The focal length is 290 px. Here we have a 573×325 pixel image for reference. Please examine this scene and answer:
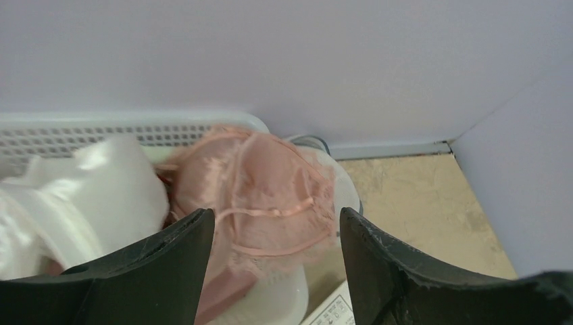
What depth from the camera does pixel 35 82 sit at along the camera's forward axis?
276 mm

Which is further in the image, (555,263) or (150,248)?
(555,263)

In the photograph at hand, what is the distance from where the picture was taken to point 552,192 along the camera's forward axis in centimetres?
49.8

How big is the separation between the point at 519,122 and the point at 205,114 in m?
0.56

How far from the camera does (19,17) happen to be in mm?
223

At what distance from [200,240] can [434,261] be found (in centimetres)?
9.0

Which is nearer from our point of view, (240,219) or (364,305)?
(364,305)

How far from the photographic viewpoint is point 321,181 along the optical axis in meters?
0.33

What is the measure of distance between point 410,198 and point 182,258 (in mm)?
505

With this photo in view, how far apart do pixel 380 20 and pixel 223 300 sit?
343mm

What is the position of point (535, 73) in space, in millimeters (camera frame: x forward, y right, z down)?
(479, 407, -153)

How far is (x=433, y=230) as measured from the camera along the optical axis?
515 millimetres

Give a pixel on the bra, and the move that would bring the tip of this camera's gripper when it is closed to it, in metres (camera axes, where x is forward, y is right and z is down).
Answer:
(264, 196), offset (0.164, -0.021, 0.009)

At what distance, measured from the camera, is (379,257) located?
8.5cm

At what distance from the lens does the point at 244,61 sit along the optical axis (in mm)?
313

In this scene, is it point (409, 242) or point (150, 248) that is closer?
point (150, 248)

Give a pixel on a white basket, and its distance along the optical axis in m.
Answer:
[102, 127], 0.333 m

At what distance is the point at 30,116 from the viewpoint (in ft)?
1.00

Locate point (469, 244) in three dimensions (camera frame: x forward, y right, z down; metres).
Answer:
(0.524, 0.325, 0.142)
